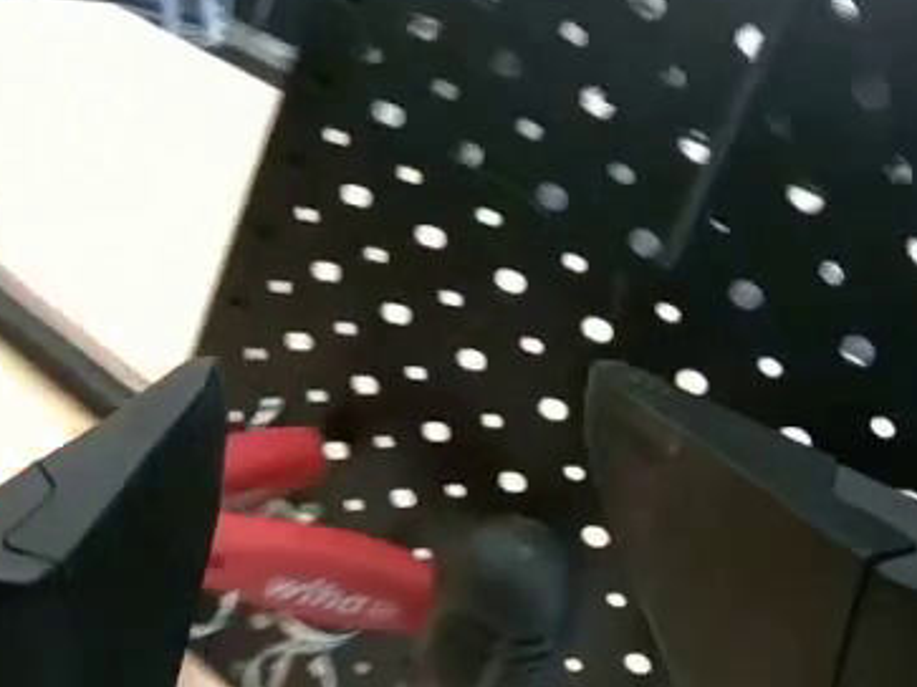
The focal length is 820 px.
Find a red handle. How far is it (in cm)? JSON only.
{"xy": [329, 574], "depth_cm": 20.3}
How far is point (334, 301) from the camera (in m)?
0.247
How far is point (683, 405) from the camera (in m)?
0.088
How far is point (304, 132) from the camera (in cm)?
24.4
